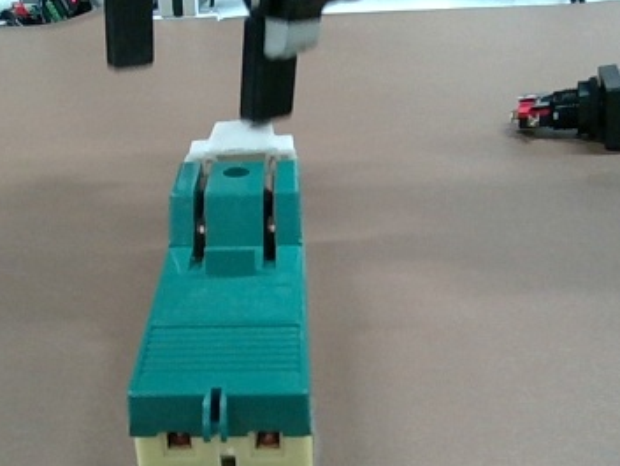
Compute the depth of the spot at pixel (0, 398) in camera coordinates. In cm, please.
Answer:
around 19.5 centimetres
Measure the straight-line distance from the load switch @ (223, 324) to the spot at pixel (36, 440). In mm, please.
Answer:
around 63 millimetres
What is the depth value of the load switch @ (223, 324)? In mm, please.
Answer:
around 178 millimetres
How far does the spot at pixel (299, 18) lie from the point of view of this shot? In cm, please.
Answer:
around 22.2 centimetres
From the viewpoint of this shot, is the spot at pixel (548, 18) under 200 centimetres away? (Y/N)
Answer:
Y
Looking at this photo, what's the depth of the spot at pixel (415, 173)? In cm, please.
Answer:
around 35.2 centimetres
